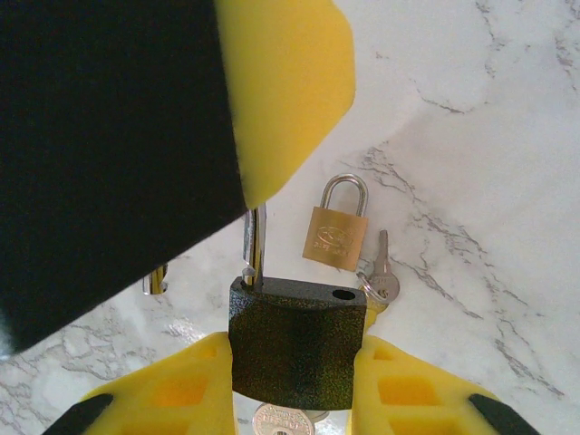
Input: What's the depth to point column 365, row 304? Roughly is fine.
Output: About 8cm
Input: At what distance from the camera does point column 519, row 356 appear? Roughly is fine.
Output: About 14cm
Input: How far off is point column 62, row 219 from point column 377, row 218? Roughly is fine.
Output: About 14cm
